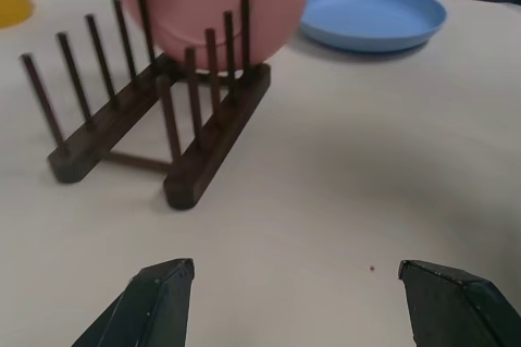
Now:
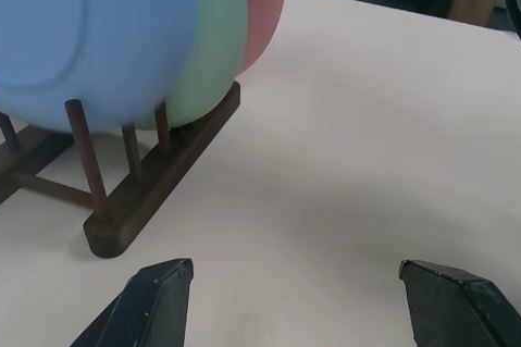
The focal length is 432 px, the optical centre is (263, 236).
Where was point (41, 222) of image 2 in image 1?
[122, 187]
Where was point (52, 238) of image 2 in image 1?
[133, 199]
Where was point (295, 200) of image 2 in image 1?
[331, 158]
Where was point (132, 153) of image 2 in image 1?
[196, 121]
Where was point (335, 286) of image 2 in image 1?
[374, 221]
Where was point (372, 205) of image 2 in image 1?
[398, 158]
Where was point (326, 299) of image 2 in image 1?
[368, 231]
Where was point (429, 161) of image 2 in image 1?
[444, 121]
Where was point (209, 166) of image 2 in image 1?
[254, 136]
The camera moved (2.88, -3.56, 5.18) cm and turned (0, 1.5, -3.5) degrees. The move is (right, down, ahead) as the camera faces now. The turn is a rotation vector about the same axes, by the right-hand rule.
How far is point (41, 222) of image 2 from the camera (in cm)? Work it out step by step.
In image 1: (122, 187)
Lens distortion: small
Corrected for the turn = (122, 187) rotated by (0, -1.5, 3.5) degrees = (113, 178)
Disparity in x = 113 − 41 = 72 px
Pixels from centre = 113 − 263 = -150 px
Depth = (focal length × move right − pixels from centre × move ahead) / disparity = (432 × 2.88 − (-150) × 5.18) / 72 = (1244.16 − (-777)) / 72 = 2021.16 / 72 = 28.1 cm
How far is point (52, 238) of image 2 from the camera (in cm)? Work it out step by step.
In image 1: (133, 199)
Lens distortion: small
Corrected for the turn = (133, 199) rotated by (0, -1.5, 3.5) degrees = (123, 190)
Disparity in x = 123 − 52 = 71 px
Pixels from centre = 123 − 263 = -140 px
Depth = (focal length × move right − pixels from centre × move ahead) / disparity = (432 × 2.88 − (-140) × 5.18) / 71 = (1244.16 − (-725.2)) / 71 = 1969.36 / 71 = 27.7 cm
